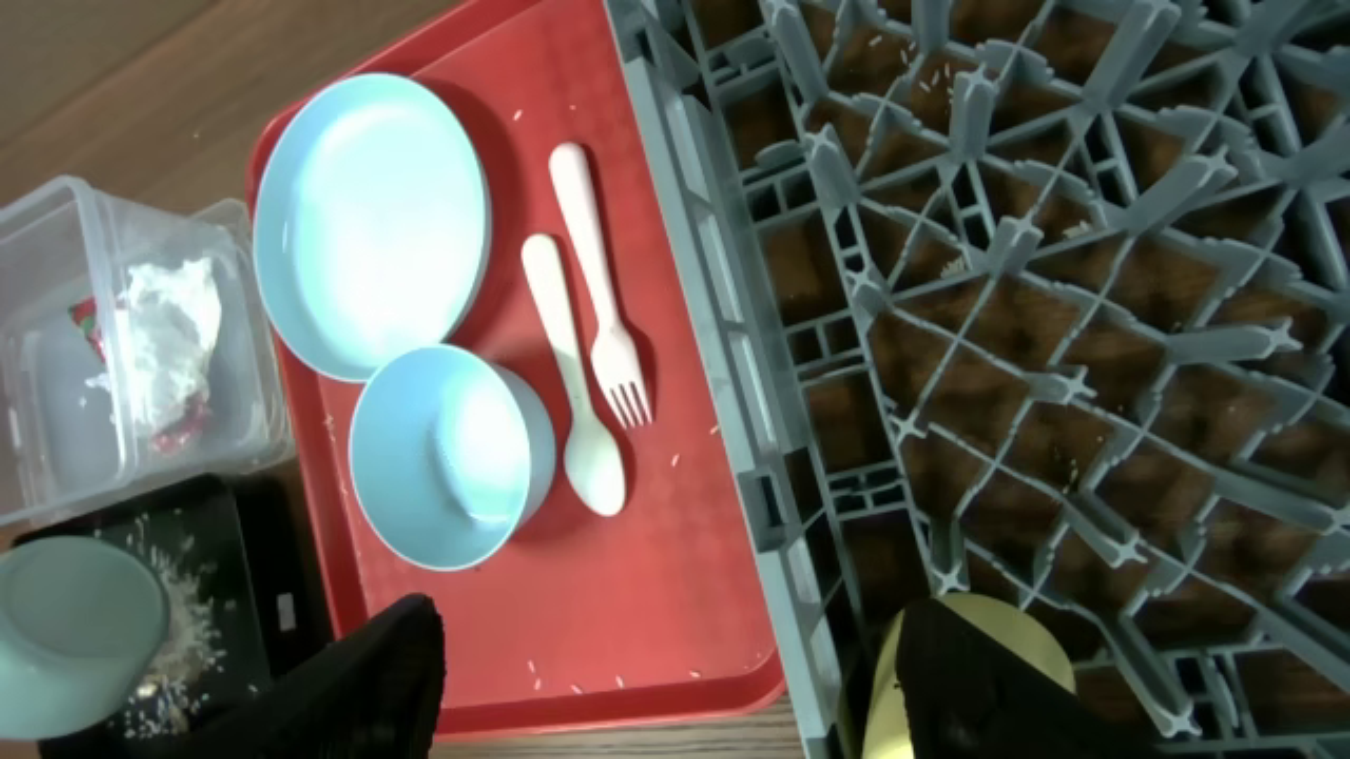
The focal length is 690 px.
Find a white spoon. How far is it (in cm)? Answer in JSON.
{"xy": [593, 462], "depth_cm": 36.6}
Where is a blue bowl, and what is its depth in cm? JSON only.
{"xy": [452, 452], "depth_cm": 40.6}
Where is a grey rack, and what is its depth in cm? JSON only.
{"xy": [1034, 418], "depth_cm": 29.4}
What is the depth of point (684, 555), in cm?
35.5
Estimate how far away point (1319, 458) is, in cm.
25.8
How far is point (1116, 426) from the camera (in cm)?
27.9
